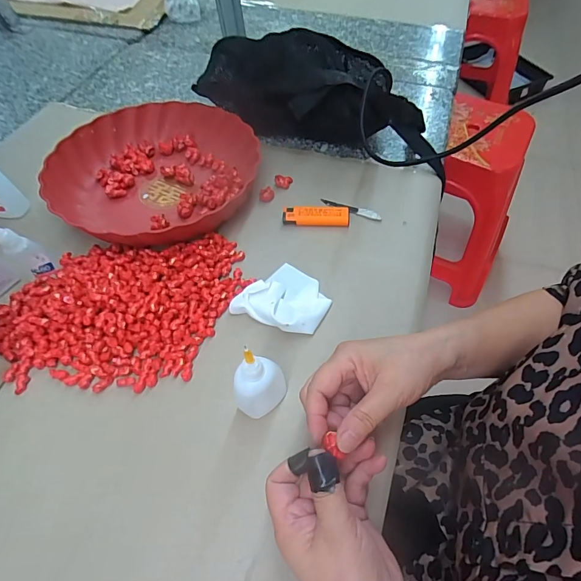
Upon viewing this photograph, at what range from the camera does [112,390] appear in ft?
1.217

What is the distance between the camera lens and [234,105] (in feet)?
1.819

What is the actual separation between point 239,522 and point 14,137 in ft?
2.115

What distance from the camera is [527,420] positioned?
0.236 metres

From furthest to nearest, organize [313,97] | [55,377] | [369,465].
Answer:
[313,97]
[55,377]
[369,465]

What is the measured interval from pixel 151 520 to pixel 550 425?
11.85 inches

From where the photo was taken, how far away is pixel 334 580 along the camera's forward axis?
0.679ft

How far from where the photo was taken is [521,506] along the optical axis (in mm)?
214

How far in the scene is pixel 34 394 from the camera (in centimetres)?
37.6

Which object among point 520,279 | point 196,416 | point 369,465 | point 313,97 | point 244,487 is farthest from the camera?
point 520,279

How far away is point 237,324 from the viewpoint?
405mm

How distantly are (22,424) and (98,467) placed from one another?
83mm

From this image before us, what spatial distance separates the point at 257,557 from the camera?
27.6 centimetres

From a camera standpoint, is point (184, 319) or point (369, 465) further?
point (184, 319)

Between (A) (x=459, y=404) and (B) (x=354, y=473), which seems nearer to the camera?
(B) (x=354, y=473)

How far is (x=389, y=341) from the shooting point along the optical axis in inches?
11.37

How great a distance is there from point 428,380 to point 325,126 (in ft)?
1.290

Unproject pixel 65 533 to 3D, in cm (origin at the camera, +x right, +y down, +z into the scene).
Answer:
(-17.2, 19.1, 30.7)

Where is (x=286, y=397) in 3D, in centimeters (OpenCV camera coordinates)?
(-0.1, 10.0, 34.8)

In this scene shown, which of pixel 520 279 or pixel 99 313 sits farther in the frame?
pixel 520 279

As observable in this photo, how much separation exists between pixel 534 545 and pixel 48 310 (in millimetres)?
445

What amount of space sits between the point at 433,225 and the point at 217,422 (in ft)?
1.077

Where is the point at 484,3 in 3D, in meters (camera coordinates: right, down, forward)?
(0.731, -1.055, 1.433)
